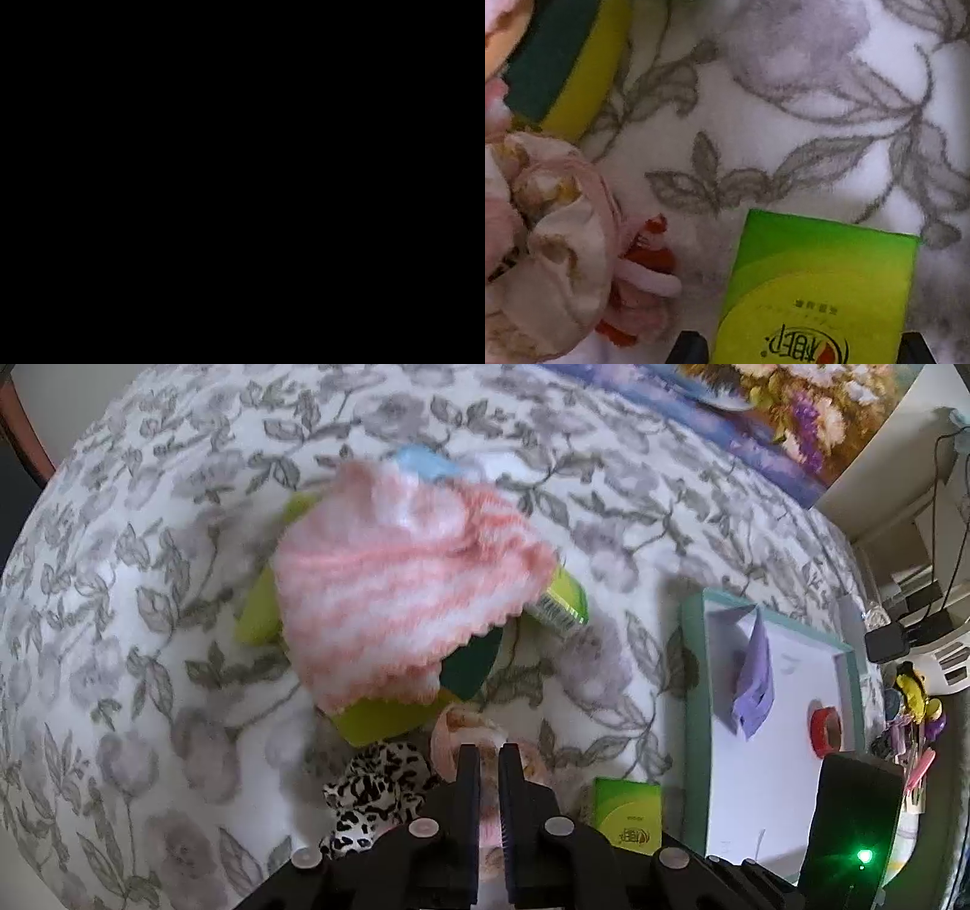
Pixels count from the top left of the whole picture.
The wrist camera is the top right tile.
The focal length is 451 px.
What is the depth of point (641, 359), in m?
0.15
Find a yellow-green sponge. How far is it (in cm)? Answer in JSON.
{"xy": [575, 52], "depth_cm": 13.9}
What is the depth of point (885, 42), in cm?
14.2
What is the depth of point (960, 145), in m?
0.13
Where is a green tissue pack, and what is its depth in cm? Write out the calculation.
Location: (817, 308)
Edges: (719, 321), (897, 359)
Size in pixels = sqrt((897 - 719)**2 + (359 - 321)**2) = 182 px
True size ~ 4.4 cm
Distance = focal length * true size / size in pixels = 451 * 4.4 / 182 = 10.9 cm
